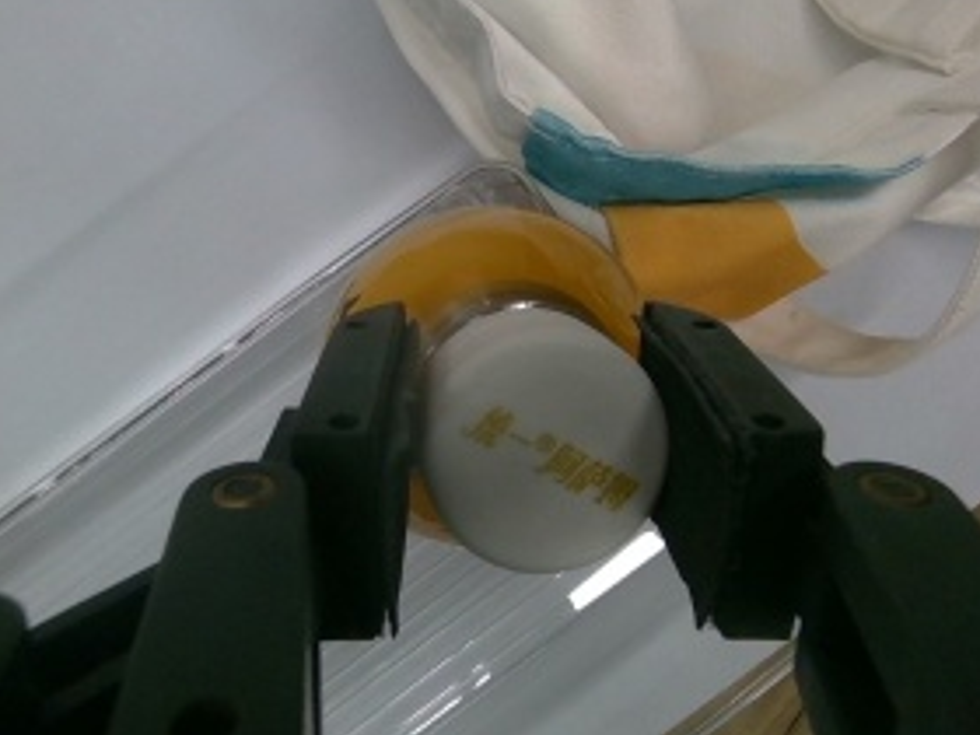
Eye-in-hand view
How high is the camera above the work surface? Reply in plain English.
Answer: It's 10.0 inches up.
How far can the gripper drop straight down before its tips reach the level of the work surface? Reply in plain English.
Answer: The drop is 5.7 inches.
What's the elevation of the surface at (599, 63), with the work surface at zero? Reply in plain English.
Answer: Its height is 2.6 inches.
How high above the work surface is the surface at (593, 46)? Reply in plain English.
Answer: It's 2.6 inches up.
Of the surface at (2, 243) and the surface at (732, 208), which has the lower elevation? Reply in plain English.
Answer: It's the surface at (2, 243).
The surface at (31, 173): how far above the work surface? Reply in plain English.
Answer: Its height is 0.0 inches.
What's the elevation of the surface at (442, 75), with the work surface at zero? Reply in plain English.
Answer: Its height is 1.9 inches.
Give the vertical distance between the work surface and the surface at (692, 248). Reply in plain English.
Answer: It's 3.3 inches up.
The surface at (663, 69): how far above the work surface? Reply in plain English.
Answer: Its height is 2.7 inches.
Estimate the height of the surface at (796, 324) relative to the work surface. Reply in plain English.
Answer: Its height is 1.6 inches.
